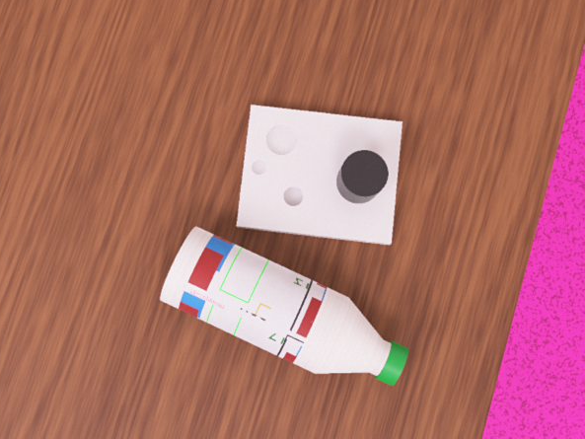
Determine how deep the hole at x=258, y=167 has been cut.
3 millimeters
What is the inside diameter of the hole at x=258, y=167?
12 millimeters
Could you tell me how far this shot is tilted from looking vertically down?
7°
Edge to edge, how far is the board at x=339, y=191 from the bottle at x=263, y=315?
19 millimeters
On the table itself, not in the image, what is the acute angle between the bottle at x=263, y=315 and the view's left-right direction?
25°
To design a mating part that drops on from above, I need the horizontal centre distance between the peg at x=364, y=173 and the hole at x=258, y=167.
80 millimeters
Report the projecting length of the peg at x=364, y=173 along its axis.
38 millimeters
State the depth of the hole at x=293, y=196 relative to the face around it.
8 millimeters
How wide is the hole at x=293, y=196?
16 millimeters
